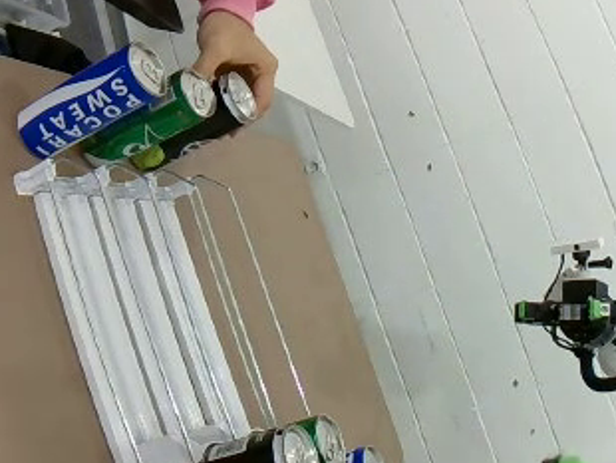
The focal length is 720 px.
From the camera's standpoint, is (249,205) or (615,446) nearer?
(249,205)

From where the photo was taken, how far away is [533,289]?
2009mm

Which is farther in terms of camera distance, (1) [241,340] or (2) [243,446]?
(1) [241,340]

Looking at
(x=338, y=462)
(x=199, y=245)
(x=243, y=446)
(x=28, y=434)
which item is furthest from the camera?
(x=199, y=245)

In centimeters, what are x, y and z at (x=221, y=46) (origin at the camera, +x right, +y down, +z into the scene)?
(-9.2, -19.3, 73.7)

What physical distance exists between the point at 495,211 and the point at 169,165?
4.680ft

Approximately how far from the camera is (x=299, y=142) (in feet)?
7.509

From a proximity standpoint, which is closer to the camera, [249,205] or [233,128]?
[233,128]

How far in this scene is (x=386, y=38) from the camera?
7.113 feet

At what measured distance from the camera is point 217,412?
0.707 metres

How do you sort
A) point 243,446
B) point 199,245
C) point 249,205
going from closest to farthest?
point 243,446
point 199,245
point 249,205

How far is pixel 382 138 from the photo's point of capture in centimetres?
217.9

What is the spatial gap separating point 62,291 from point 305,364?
0.445 metres

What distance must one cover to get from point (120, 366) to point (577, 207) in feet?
5.485

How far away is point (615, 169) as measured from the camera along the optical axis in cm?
193.4

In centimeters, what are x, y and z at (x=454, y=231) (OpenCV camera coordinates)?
(43.0, -0.1, 209.9)

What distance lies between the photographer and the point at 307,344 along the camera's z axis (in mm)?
981

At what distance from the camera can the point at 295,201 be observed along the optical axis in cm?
113.3

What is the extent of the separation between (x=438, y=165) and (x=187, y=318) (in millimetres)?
1509

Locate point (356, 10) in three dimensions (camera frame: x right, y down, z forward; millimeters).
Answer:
(145, -695, 2200)

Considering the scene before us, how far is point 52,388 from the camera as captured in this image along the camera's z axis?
0.525m

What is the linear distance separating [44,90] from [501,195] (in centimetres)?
162.2

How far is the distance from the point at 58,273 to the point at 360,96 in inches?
68.12
